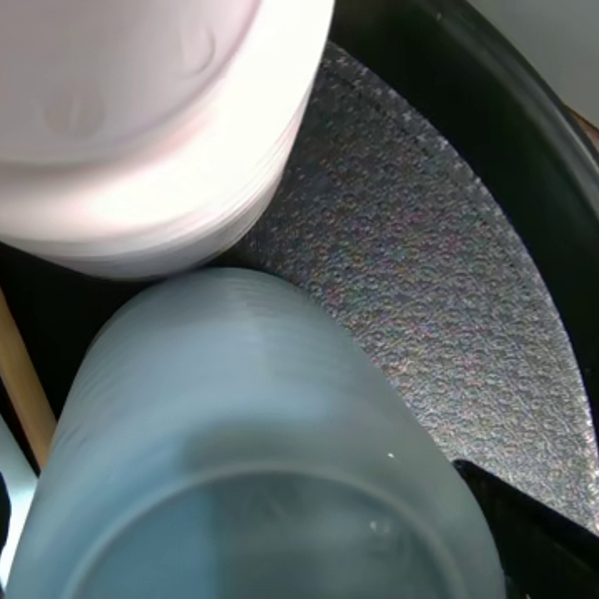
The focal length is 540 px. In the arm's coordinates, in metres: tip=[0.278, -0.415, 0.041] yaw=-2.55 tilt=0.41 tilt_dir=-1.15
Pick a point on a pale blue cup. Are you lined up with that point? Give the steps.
Pale blue cup: pixel (237, 450)
Spot straight below the gripper: (206, 423)
Error right in the picture ≈ 0.000 m
Error up in the picture ≈ 0.019 m (measured parallel to the ground, though from here the point appears below the landing spot)
Picture right, in the arm's axes = (cos(yaw), sin(yaw)) = (cos(-2.55), sin(-2.55)) = (-0.830, -0.558)
Picture up, in the arm's axes = (-sin(yaw), cos(yaw)) = (0.558, -0.830)
Move = error right × picture right + error up × picture up = 0.000 × (-0.830, -0.558) + 0.019 × (0.558, -0.830) = (0.011, -0.016) m
Goal = tip + move = (0.278, -0.415) + (0.011, -0.016) = (0.289, -0.431) m
Length of the move = √(0.011² + (-0.016)²) = 0.019 m
Lined up (within 0.02 m)? 0.019 < 0.02, so yes
